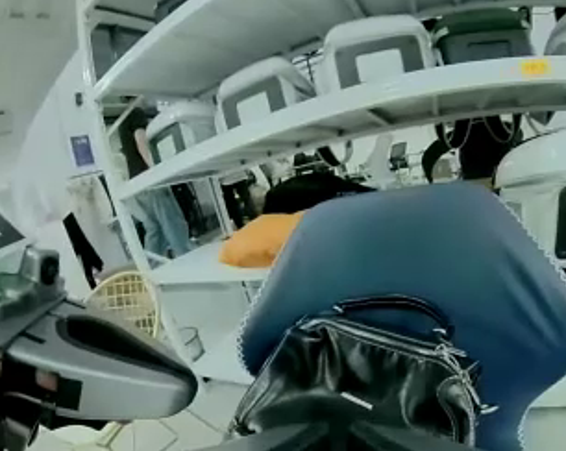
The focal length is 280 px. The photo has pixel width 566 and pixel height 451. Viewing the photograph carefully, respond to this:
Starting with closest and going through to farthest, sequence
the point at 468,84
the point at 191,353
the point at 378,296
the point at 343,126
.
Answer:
the point at 378,296 → the point at 468,84 → the point at 343,126 → the point at 191,353

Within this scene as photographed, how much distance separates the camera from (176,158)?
2.940 feet

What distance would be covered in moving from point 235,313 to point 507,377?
5.519 ft

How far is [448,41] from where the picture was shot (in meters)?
0.663

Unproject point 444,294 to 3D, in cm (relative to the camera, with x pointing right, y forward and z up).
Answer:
(20.3, 30.6, -8.2)

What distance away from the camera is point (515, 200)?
1.527 ft

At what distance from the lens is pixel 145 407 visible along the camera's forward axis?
0.141 m

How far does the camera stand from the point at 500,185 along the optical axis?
547 millimetres

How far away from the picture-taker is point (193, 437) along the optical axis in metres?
0.997

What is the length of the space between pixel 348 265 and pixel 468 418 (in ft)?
0.769

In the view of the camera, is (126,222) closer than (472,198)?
No

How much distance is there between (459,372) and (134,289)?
98.5 centimetres

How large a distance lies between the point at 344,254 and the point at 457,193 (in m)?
0.171

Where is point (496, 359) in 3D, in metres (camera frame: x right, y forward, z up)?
(0.277, 0.269, -0.167)

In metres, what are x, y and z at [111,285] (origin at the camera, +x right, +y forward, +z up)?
(-0.595, 0.907, -0.182)

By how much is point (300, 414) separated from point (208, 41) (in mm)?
1171

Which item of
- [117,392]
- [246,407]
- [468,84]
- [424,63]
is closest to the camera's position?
[117,392]

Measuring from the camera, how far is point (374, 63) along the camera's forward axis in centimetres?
72.3

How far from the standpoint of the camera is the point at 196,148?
844mm

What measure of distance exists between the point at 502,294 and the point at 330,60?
757 millimetres

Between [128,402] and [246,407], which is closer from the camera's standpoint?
[128,402]

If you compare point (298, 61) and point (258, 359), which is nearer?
point (258, 359)

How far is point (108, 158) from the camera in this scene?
1115 millimetres
